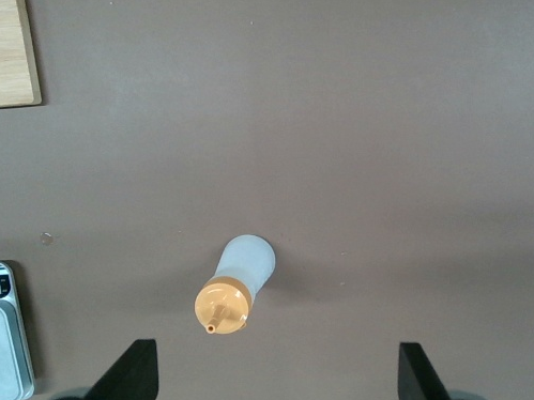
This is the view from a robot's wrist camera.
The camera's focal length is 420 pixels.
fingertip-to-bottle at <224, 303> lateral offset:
68mm left
